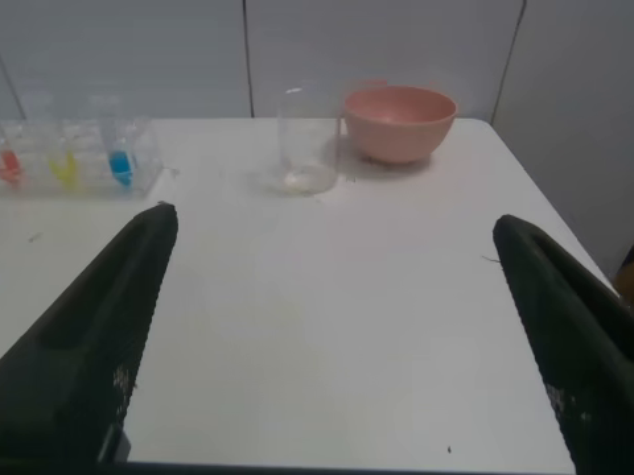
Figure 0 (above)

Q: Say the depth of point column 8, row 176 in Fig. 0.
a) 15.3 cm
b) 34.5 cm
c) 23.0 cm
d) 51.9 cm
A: d
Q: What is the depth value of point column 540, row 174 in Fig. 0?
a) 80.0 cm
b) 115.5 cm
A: a
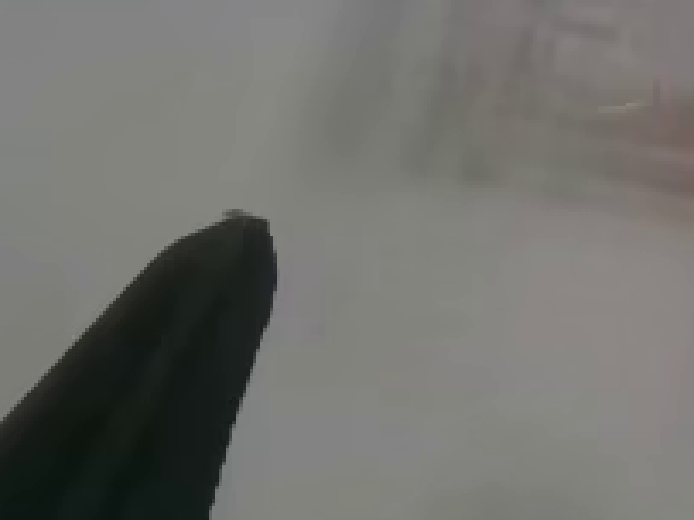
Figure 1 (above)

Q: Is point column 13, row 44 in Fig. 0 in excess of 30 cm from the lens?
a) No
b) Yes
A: b
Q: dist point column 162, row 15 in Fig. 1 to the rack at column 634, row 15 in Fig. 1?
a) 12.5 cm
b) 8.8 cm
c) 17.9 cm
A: a
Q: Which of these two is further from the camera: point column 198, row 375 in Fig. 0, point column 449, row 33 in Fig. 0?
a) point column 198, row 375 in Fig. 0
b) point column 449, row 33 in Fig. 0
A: b
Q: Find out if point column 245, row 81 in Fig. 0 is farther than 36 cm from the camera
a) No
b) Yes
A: b
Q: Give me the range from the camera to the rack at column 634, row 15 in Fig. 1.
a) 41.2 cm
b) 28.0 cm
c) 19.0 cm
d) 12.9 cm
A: b
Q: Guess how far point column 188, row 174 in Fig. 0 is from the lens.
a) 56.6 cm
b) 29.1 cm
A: a
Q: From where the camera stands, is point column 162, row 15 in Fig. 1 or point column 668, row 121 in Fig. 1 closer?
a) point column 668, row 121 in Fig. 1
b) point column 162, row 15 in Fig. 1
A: a
